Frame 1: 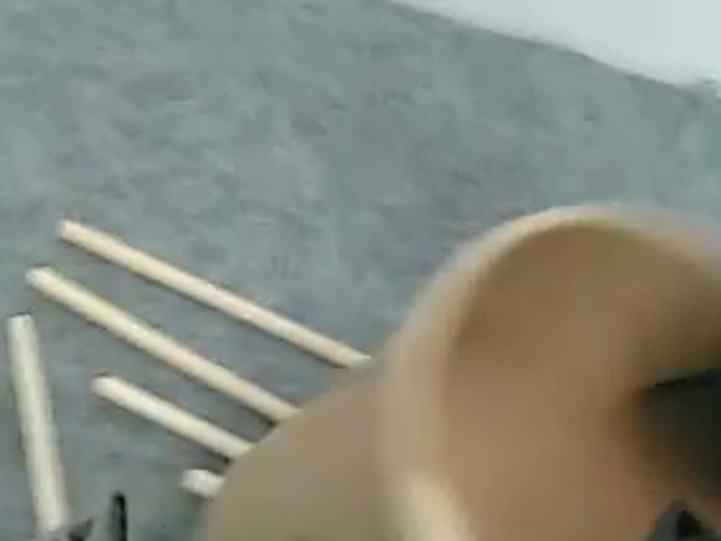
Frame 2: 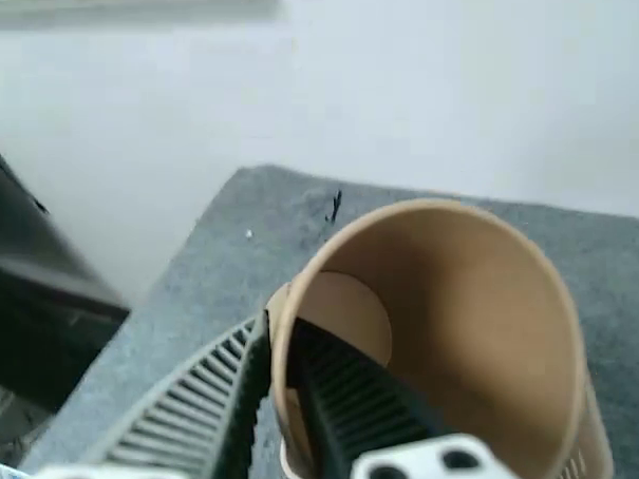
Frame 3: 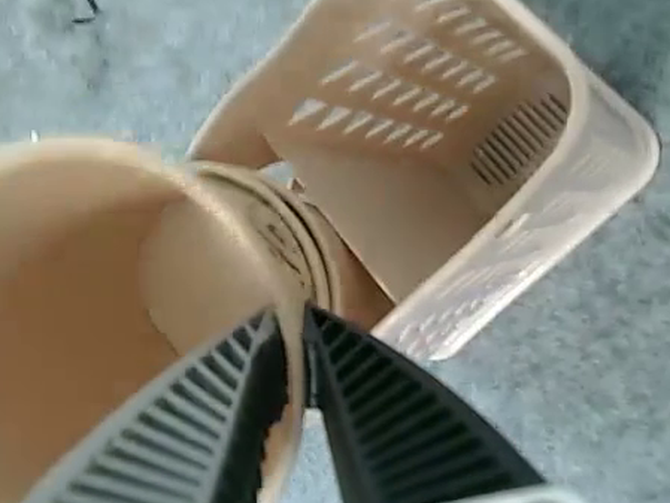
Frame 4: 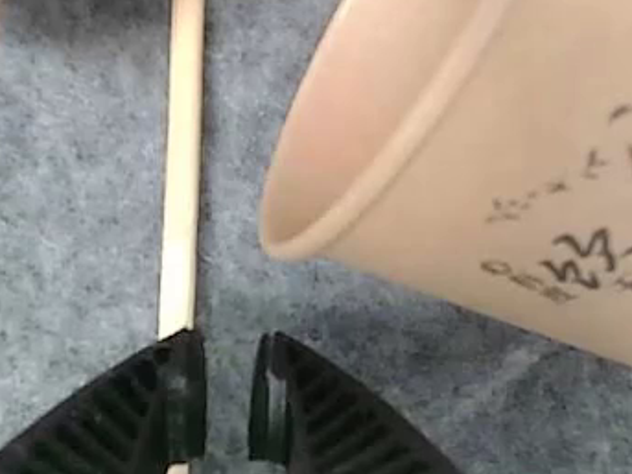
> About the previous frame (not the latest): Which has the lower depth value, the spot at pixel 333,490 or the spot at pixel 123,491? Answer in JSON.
{"value": "spot at pixel 123,491"}
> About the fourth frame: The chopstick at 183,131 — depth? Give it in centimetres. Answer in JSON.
{"value_cm": 14.0}
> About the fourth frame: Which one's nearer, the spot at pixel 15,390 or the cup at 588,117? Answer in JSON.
{"value": "cup at 588,117"}
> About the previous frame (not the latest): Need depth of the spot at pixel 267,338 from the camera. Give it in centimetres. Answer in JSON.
{"value_cm": 11.6}
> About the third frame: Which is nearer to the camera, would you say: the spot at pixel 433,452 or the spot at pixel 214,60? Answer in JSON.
{"value": "spot at pixel 433,452"}
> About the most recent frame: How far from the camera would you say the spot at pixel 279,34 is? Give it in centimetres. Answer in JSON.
{"value_cm": 15.0}
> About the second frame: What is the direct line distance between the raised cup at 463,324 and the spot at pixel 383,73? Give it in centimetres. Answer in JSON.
{"value_cm": 37.6}
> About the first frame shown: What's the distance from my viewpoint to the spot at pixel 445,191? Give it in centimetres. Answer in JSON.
{"value_cm": 38.0}
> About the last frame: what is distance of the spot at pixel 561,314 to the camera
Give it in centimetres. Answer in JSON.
{"value_cm": 10.7}
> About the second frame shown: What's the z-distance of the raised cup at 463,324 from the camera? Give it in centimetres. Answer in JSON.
{"value_cm": 15.1}
